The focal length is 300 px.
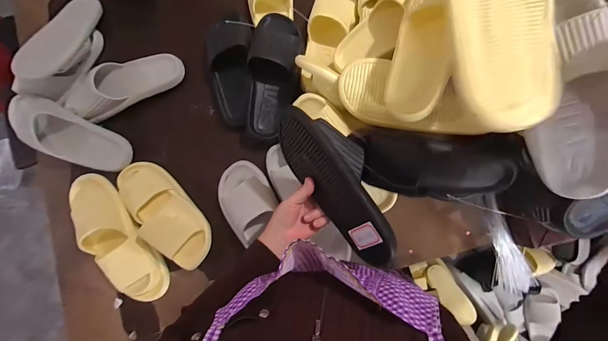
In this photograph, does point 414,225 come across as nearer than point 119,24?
Yes

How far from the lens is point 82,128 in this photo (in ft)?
2.10

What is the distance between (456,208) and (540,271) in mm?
876

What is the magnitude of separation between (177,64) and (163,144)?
18.7 centimetres

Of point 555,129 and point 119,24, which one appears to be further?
point 119,24

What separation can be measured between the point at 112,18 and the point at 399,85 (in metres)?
0.71

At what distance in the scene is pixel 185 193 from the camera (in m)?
0.65

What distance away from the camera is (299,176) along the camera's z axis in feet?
1.60

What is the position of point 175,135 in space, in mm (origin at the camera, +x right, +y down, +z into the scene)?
(-294, -79, 676)

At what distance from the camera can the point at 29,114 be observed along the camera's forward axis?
641 millimetres

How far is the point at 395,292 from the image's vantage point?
0.989 ft

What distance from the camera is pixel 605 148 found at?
0.36m

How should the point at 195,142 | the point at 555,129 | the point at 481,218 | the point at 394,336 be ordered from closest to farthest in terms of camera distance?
1. the point at 394,336
2. the point at 555,129
3. the point at 481,218
4. the point at 195,142

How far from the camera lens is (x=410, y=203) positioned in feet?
1.99

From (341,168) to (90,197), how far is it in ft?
1.82

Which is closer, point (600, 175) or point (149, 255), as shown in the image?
point (600, 175)

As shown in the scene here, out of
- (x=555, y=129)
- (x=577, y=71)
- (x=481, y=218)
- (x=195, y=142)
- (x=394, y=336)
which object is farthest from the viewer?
(x=195, y=142)

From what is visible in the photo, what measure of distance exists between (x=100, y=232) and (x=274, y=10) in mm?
620

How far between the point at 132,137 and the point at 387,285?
629mm

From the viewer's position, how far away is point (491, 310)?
1201 mm

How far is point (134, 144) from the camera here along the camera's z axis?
0.67 meters

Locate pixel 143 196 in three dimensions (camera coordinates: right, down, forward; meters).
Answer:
(-0.344, 0.055, 0.632)

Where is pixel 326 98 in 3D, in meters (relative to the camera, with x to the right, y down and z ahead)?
(0.043, -0.137, 0.563)
